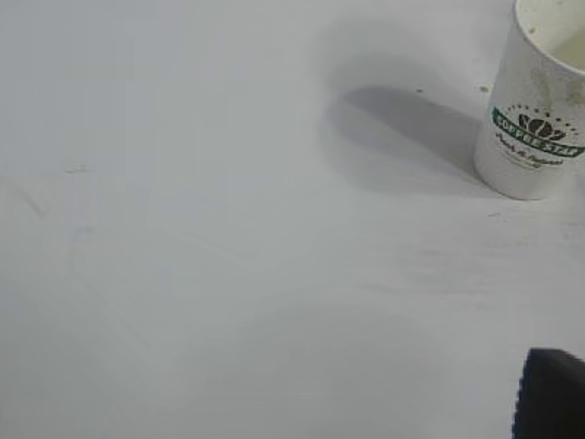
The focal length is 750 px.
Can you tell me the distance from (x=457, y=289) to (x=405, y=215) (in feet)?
0.184

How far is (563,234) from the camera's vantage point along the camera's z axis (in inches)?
18.26

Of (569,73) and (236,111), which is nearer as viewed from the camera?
(569,73)

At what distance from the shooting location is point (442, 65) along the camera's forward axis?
0.547m

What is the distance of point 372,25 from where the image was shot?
0.566 metres

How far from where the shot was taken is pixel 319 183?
470mm

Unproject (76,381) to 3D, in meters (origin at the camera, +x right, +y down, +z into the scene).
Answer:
(-0.109, 0.082, 0.378)

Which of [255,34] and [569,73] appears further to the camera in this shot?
[255,34]

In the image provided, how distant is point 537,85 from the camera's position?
0.401 meters

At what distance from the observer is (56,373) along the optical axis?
379 mm

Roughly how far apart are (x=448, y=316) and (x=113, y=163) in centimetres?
22.0

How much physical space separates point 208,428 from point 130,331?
0.068m

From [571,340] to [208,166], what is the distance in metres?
0.232

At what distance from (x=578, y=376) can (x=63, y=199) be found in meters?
0.379

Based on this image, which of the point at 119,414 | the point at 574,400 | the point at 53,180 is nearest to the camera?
the point at 574,400

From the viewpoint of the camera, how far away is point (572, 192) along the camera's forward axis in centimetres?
48.5

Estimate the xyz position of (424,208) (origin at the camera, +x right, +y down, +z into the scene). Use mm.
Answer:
(81, -7, 466)

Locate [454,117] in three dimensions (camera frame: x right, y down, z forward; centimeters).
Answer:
(10.9, -6.8, 51.6)

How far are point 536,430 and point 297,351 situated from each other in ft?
0.935

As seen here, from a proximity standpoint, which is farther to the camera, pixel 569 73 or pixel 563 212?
pixel 563 212

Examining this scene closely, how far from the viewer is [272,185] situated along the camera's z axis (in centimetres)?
46.6

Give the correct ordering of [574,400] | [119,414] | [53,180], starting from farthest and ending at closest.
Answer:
[53,180]
[119,414]
[574,400]

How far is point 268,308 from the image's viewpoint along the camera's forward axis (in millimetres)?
414
